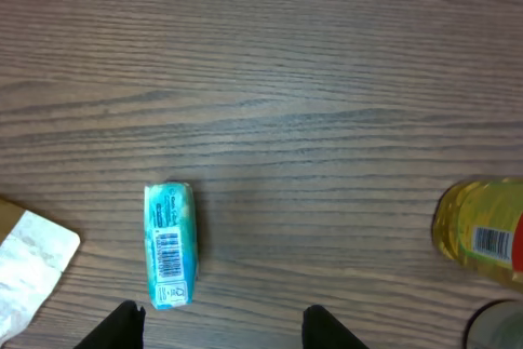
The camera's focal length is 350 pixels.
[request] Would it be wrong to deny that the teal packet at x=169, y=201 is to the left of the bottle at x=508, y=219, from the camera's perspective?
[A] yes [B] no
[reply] [A]
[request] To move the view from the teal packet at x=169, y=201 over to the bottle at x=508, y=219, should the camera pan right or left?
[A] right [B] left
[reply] [A]
